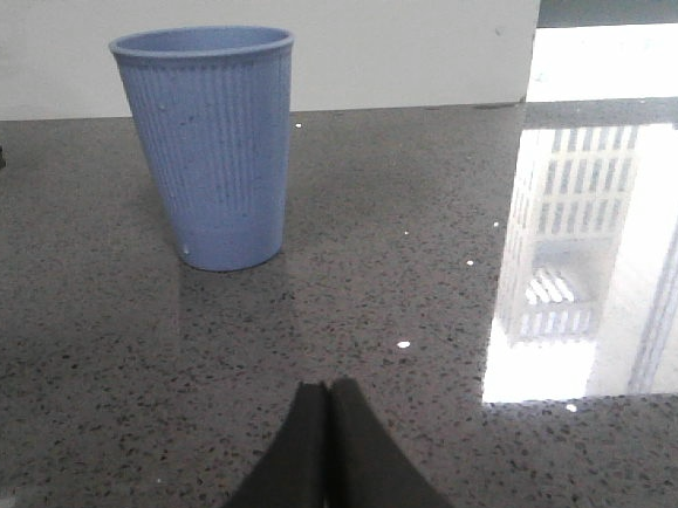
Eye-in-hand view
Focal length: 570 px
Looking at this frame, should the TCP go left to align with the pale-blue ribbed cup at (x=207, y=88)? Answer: yes
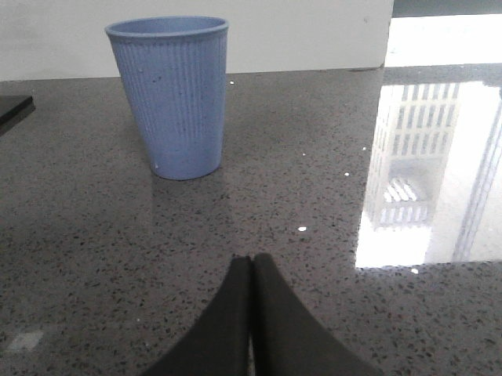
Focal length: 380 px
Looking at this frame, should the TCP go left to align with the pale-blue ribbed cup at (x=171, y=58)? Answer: yes
